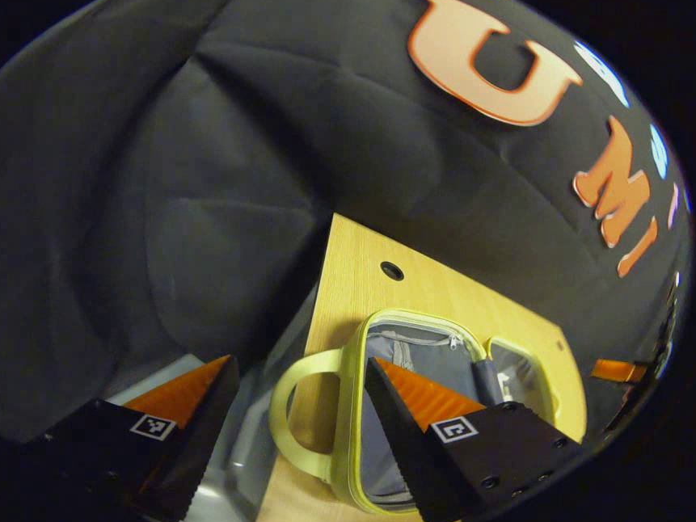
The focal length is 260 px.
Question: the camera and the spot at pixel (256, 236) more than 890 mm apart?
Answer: no

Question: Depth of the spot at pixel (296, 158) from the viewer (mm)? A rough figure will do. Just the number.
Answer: 491

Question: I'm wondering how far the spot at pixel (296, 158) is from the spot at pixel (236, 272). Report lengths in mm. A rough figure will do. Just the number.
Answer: 346

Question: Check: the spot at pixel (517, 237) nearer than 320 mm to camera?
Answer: no

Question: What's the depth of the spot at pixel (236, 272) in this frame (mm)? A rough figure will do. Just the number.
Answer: 602

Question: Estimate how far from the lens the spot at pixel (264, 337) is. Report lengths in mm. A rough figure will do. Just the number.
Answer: 777

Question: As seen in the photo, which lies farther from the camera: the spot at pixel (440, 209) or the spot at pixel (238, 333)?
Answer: spot at pixel (238, 333)

